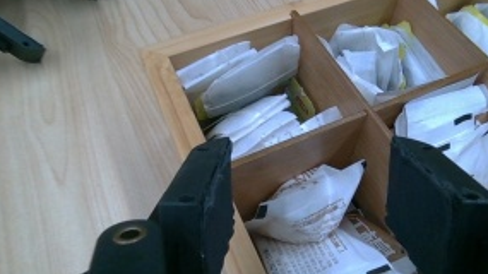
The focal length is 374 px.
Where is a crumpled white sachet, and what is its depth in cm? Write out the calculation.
Pixel: (302, 216)
Edge pixels: (273, 239), (358, 161)
Span in pixels = sqrt((358 - 273)^2 + (239 - 161)^2) = 115 px
True span: about 5.1 cm
Depth = focal length * true span / span in pixels = 374 * 5.1 / 115 = 16.6 cm
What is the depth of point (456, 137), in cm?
16.9
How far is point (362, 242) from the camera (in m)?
0.164
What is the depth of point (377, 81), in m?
0.203
